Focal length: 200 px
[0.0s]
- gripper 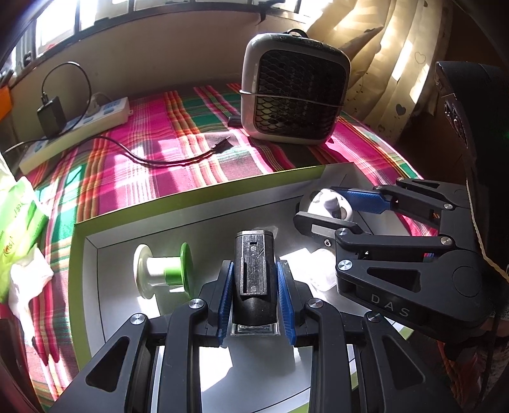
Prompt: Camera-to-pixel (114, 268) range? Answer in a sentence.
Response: Pixel (114, 268) sits 11.4 cm from the camera.

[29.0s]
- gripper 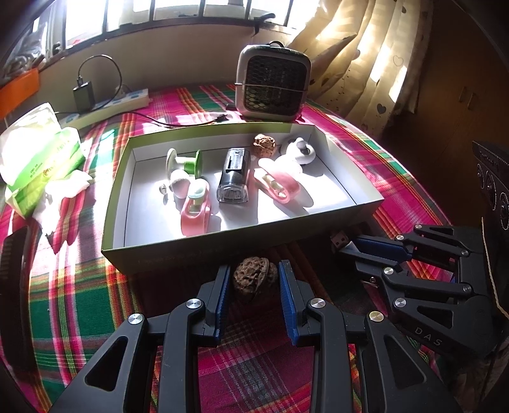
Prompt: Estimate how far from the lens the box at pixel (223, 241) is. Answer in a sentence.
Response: The box at pixel (223, 241) lies at roughly 12.2 cm from the camera.

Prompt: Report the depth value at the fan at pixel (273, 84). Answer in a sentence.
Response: The fan at pixel (273, 84) appears at a camera distance of 25.5 cm.

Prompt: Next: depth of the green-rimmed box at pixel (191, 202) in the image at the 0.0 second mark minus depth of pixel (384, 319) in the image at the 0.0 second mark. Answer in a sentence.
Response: The additional distance from the camera to the green-rimmed box at pixel (191, 202) in the image at the 0.0 second mark, beyond pixel (384, 319) in the image at the 0.0 second mark, is 6.8 cm.

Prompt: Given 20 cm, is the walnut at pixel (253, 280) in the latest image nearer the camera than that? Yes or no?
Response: yes

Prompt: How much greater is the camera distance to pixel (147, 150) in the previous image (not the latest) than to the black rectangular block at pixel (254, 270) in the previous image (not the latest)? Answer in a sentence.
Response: The depth offset of pixel (147, 150) in the previous image (not the latest) relative to the black rectangular block at pixel (254, 270) in the previous image (not the latest) is 8.9 cm.

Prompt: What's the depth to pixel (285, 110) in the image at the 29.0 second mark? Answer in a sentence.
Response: The depth of pixel (285, 110) in the image at the 29.0 second mark is 28.9 cm.

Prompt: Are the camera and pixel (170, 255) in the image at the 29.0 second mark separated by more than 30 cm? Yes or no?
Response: no

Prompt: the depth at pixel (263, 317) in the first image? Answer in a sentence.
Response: Measured from the camera, pixel (263, 317) in the first image is 9.3 cm away.

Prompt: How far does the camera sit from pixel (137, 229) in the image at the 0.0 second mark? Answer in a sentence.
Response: Pixel (137, 229) in the image at the 0.0 second mark has a depth from the camera of 12.5 cm.

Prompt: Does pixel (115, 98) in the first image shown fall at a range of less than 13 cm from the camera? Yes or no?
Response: no

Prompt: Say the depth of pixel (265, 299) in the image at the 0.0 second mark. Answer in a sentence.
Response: From the lens, pixel (265, 299) in the image at the 0.0 second mark is about 9.8 cm away.

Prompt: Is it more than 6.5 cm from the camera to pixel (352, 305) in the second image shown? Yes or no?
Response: yes

